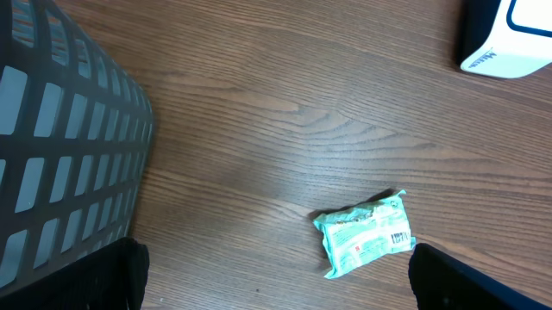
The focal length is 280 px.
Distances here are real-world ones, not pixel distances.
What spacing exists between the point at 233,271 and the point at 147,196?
14.1 centimetres

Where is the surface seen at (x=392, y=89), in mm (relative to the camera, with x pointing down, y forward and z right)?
(-85, 361, 148)

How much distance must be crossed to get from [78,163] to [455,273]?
7.73 inches

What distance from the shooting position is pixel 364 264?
1.177 feet

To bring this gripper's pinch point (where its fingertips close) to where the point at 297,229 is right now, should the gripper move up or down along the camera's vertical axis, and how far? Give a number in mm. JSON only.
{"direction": "down", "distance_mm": 59}

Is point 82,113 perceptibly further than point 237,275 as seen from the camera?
No

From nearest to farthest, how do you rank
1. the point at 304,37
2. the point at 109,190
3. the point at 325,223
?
the point at 109,190 → the point at 325,223 → the point at 304,37

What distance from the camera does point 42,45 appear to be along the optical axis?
0.126 metres

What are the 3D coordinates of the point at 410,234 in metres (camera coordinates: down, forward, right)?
(0.097, 0.343, 0.165)

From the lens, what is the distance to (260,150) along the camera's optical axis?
351 millimetres

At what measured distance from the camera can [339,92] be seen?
35.6 cm

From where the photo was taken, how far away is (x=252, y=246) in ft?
1.150

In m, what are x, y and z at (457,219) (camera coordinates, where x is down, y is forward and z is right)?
(0.083, 0.366, 0.238)

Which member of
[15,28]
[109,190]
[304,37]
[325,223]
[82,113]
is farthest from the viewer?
[304,37]

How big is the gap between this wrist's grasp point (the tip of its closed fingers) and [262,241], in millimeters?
267

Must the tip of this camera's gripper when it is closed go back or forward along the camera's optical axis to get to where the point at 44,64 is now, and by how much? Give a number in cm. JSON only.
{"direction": "forward", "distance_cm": 3.1}

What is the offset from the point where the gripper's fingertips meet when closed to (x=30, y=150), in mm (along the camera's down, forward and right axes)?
(-36, 33, -113)

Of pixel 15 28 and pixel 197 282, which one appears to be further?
pixel 197 282

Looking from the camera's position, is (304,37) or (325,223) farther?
(304,37)

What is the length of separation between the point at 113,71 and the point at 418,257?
0.228 metres

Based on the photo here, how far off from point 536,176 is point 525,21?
204 mm

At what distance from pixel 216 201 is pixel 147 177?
8.9cm

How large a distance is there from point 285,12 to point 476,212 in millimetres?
361

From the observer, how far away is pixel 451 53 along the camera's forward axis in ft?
1.199

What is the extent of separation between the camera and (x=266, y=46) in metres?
0.351

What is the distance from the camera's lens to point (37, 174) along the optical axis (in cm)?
13.6

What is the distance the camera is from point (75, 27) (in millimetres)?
167
